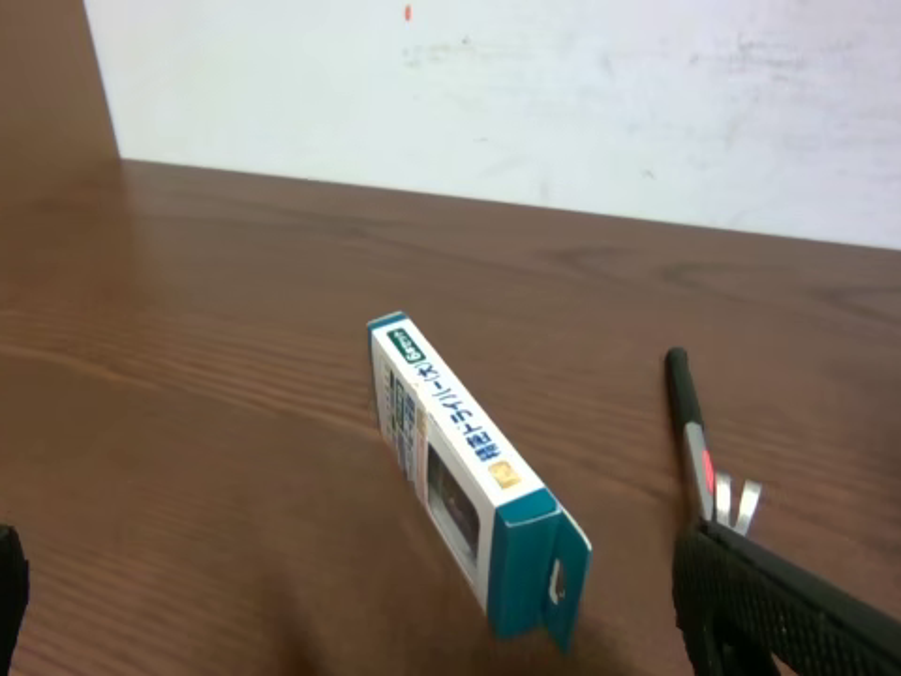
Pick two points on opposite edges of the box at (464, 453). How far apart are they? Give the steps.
True span ≈ 15.9 cm
Opposite edges: (385, 316), (570, 636)
Span in pixels = √((570 − 385)² + (636 − 316)²) = 370 px
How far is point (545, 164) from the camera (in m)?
0.577
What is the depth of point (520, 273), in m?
0.497
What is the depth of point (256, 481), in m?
0.320
